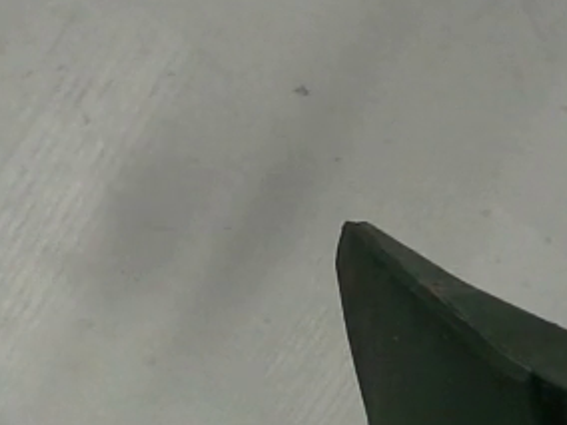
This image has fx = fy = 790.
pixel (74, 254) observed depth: 30.7 cm
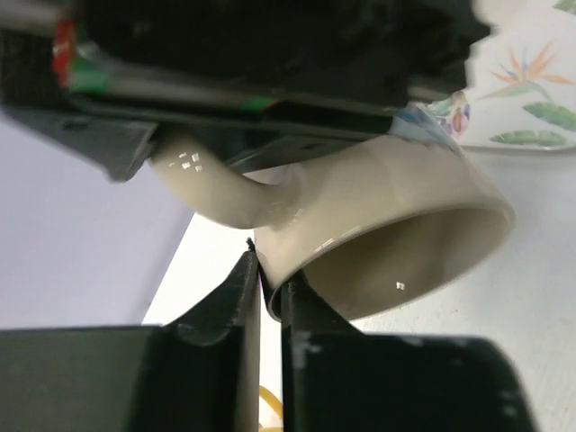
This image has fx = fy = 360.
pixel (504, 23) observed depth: 37.4 cm
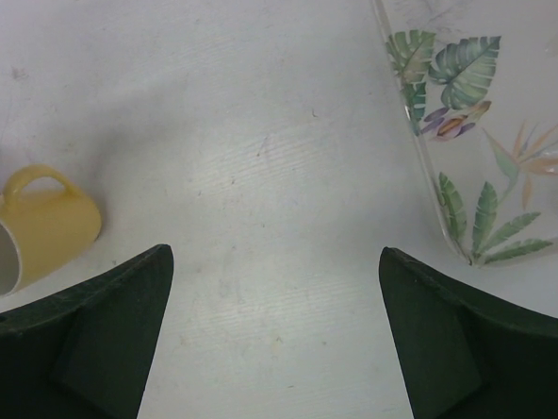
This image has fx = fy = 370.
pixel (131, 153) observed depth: 37.4 cm
